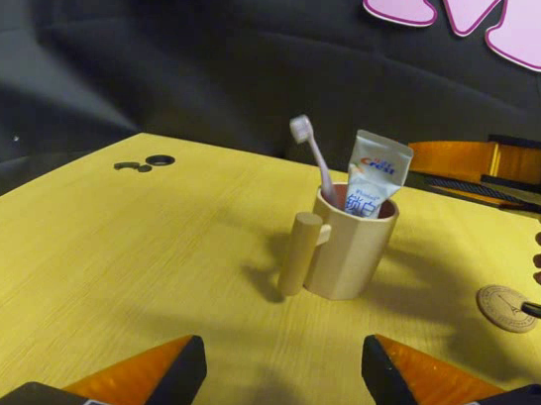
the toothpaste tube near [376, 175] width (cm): 4.5
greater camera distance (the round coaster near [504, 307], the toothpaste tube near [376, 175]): round coaster
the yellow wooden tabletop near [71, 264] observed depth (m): 0.254
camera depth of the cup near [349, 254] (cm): 25.8
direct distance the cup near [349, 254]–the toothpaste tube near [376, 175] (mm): 78
